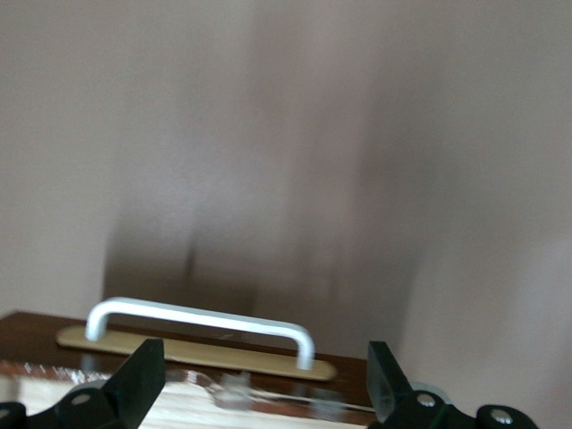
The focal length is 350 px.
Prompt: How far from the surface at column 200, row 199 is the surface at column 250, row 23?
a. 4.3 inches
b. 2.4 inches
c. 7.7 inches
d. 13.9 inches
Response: c

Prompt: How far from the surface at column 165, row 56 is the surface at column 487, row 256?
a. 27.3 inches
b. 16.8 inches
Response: b

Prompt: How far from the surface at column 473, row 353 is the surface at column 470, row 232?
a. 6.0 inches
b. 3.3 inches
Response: a

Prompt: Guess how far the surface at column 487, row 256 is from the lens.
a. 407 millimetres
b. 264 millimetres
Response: a

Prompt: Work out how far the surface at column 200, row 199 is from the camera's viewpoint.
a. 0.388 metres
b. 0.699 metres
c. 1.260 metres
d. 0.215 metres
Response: a

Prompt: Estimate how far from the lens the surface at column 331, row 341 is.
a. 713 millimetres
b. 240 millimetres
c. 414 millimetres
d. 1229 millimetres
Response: c

